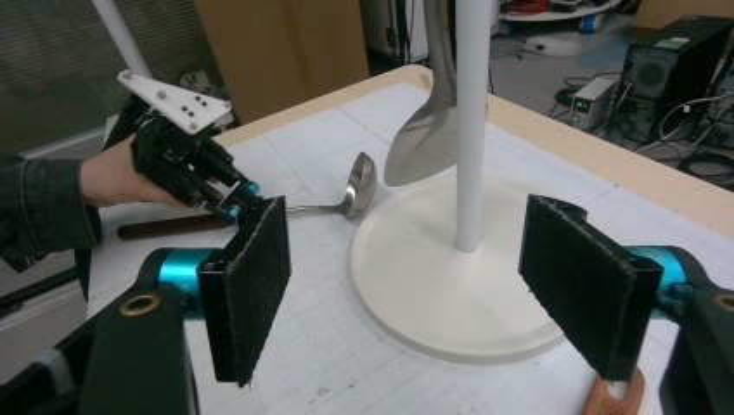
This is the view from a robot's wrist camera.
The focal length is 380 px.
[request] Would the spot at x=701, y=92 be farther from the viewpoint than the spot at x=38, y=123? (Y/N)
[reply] N
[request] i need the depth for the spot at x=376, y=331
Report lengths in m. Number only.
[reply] 0.29
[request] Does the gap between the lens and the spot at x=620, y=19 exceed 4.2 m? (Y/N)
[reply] N
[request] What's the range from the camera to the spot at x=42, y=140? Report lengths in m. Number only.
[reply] 2.21
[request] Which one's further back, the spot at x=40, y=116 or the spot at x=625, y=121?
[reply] spot at x=40, y=116
